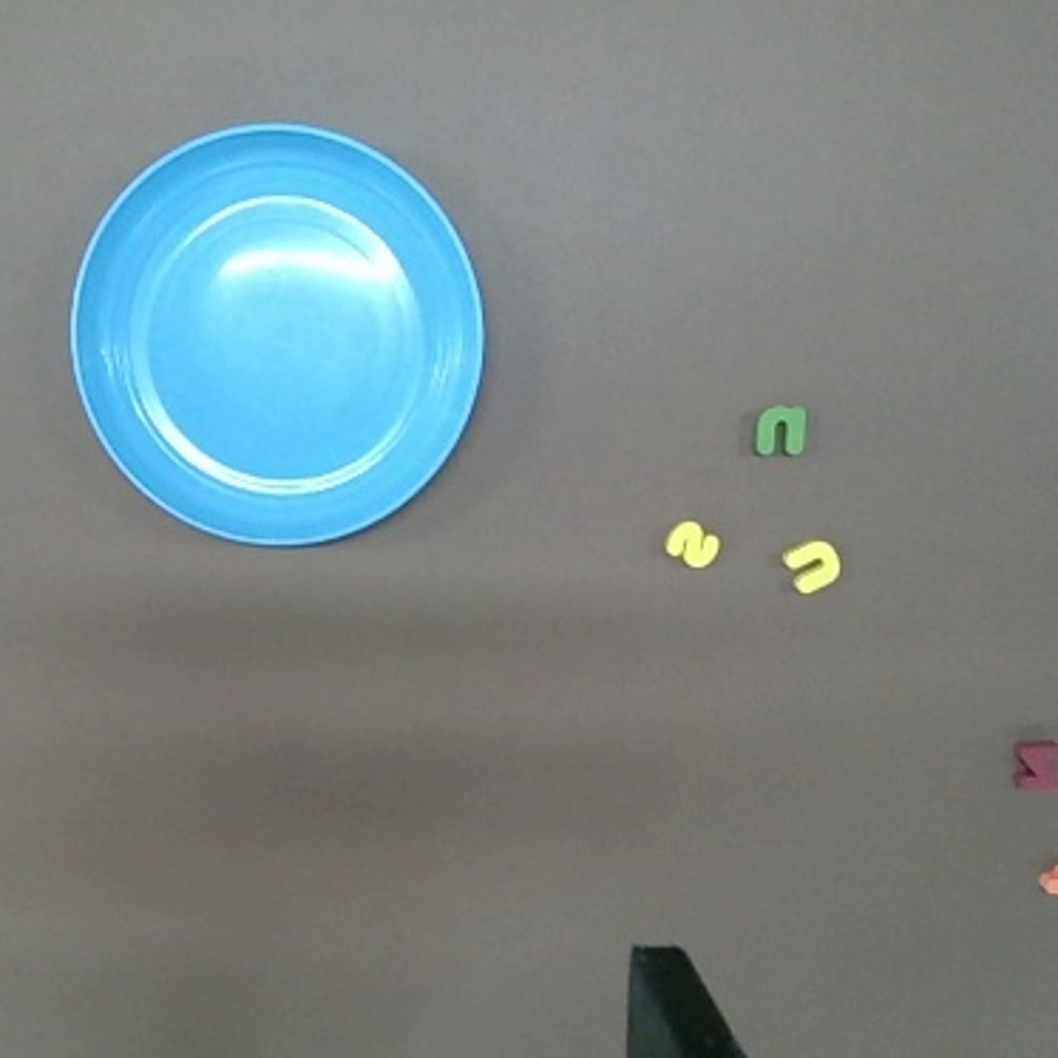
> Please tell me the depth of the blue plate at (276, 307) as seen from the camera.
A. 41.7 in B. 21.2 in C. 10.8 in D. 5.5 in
B
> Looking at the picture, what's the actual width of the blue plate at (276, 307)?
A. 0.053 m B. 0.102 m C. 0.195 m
C
